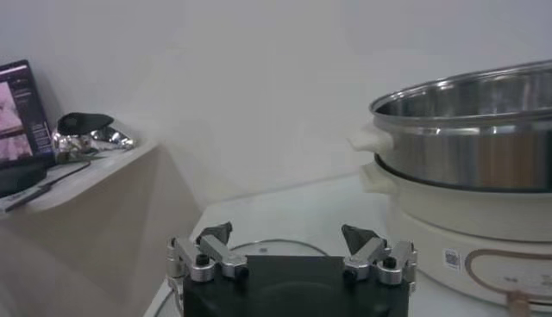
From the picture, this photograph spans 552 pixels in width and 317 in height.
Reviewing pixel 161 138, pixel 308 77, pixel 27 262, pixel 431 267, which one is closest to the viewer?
pixel 431 267

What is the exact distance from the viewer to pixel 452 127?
0.261 metres

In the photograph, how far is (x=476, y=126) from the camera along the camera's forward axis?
0.247 meters

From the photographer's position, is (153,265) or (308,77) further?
(153,265)

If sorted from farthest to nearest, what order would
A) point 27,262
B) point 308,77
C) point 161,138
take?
point 27,262
point 161,138
point 308,77

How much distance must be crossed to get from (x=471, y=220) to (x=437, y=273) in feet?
0.314

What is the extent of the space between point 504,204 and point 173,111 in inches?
26.39

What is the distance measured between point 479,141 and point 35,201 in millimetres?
561

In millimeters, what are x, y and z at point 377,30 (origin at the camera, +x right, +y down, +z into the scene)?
(224, -289, 632)

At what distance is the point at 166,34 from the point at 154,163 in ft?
1.059

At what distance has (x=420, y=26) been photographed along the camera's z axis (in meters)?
0.624

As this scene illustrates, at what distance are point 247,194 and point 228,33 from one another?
1.324 ft

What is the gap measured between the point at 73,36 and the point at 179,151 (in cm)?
36.2

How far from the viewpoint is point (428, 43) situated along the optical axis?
63.3cm

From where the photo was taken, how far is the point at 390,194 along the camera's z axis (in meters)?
0.362

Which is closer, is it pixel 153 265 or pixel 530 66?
pixel 530 66

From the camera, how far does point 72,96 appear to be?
708mm

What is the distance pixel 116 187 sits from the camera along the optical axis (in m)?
0.781

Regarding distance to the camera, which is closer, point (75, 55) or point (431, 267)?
point (431, 267)

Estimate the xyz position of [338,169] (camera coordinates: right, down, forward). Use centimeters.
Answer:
(15.8, 2.5, 73.4)

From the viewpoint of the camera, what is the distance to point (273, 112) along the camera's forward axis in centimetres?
69.9

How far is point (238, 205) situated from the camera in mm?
731

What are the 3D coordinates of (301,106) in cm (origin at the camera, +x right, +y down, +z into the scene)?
(5.9, -13.0, 69.2)
